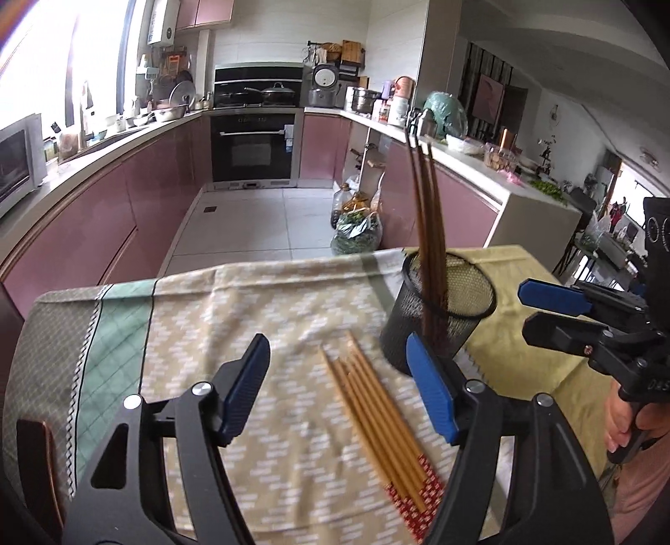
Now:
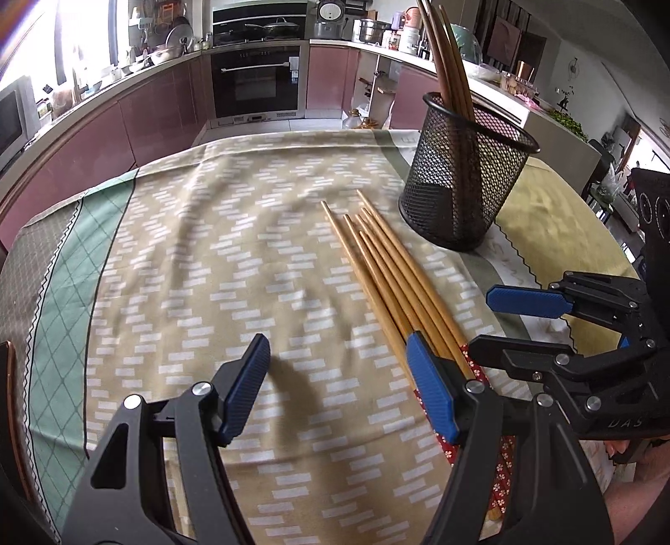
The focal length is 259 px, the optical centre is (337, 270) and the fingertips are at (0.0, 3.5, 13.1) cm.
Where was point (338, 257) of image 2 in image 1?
[332, 395]
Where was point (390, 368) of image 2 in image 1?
[368, 472]
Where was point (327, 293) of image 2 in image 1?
[325, 423]
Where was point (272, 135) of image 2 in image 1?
[274, 265]
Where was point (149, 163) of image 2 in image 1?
[164, 276]
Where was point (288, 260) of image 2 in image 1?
[295, 398]
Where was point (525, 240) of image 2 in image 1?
[488, 355]
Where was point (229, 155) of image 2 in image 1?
[237, 287]
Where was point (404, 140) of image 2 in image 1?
[388, 263]
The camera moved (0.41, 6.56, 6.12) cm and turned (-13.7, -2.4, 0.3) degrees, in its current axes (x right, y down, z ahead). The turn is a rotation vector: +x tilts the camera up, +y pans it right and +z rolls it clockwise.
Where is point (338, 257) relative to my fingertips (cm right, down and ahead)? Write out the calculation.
Same point in image 1: (332, 395)
Lens distortion: too large to triangulate
Estimated depth: about 16.7 cm
Right of the camera = (x - centre x) * depth / focal length = (338 - 337) * 16.7 / 259 = 0.1 cm
Down from the camera = (y - centre y) * depth / focal length = (257 - 270) * 16.7 / 259 = -0.8 cm
From the fingertips = (right, down, depth) - fingertips = (0.1, -0.8, 16.7) - (0.0, 3.5, 13.1) = (0.1, -4.3, 3.6) cm
If I closed now, would that point be between the fingertips? no
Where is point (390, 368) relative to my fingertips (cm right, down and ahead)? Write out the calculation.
Same point in image 1: (368, 472)
Lens distortion: too large to triangulate
Estimated depth: about 12.5 cm
Right of the camera: about 2.7 cm
Down from the camera: about 5.0 cm
From the fingertips = (right, down, depth) - fingertips = (2.7, 5.0, 12.5) - (0.0, 3.5, 13.1) = (2.7, 1.5, -0.6) cm
If I closed now, would that point be between the fingertips? maybe
